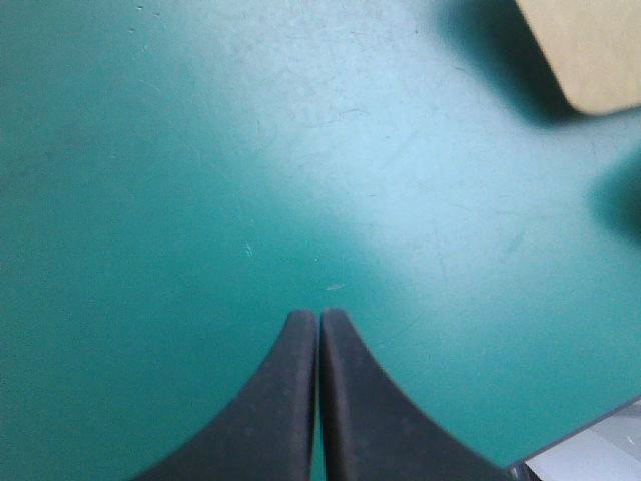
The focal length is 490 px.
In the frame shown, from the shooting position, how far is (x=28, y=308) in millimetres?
265

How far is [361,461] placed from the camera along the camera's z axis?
0.06 metres

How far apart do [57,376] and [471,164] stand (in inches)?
9.62

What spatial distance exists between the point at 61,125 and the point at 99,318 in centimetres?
10.4

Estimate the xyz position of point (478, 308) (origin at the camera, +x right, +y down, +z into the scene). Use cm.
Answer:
(8.4, 4.8, 25.8)

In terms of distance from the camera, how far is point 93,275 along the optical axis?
10.39 inches

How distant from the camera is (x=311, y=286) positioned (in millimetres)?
260

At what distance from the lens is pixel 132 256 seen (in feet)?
0.86

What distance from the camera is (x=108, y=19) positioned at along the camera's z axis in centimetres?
26.4

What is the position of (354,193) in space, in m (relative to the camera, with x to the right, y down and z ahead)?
(0.020, -0.011, 0.260)

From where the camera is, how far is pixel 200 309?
0.26m

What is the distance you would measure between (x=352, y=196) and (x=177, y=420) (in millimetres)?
149

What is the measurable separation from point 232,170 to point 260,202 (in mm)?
23

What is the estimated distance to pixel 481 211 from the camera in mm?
258

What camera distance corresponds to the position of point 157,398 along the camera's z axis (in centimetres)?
26.3

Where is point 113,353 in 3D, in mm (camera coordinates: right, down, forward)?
(-107, 73, 264)

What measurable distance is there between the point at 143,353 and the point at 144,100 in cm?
13.4

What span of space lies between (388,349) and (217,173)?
0.421ft
